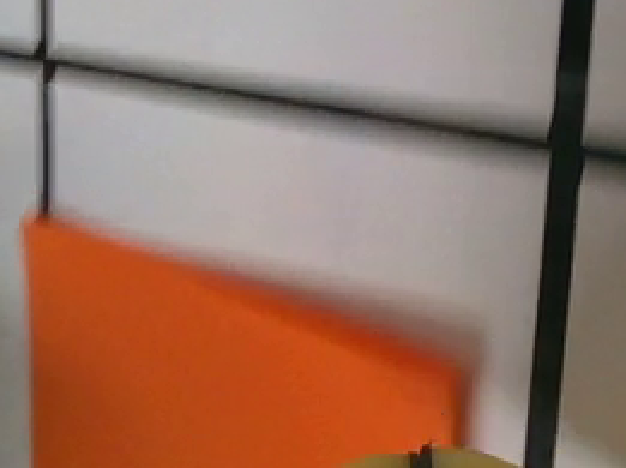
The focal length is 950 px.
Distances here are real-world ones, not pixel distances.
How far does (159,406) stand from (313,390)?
3.7 cm

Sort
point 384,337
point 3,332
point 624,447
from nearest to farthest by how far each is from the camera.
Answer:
point 624,447
point 384,337
point 3,332

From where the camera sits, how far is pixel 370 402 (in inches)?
4.58

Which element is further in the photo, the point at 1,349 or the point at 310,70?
the point at 1,349

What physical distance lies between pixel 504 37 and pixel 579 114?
0.012 meters

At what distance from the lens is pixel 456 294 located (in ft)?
0.362

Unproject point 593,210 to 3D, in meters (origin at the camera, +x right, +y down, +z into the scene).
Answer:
(0.029, -0.002, 0.096)

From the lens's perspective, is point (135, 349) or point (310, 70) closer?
point (310, 70)

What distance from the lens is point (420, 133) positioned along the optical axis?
0.361 ft

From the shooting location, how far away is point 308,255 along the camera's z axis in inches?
4.98

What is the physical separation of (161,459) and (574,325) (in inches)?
2.89

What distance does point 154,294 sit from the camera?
0.490 feet

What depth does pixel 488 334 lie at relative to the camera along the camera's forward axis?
0.108 meters

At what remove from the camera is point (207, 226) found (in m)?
0.140

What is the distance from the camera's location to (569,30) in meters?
0.094

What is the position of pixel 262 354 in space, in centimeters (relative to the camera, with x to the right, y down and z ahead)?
(-0.6, 1.6, 13.0)

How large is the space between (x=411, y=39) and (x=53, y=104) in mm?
77

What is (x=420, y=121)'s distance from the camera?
110 millimetres

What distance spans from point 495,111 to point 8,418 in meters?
0.128

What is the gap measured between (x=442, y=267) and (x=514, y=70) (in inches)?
0.99

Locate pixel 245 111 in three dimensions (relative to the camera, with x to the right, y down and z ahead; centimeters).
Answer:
(-0.9, -1.7, 13.0)

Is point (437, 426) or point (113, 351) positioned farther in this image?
point (113, 351)

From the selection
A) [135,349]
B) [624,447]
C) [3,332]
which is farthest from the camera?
[3,332]
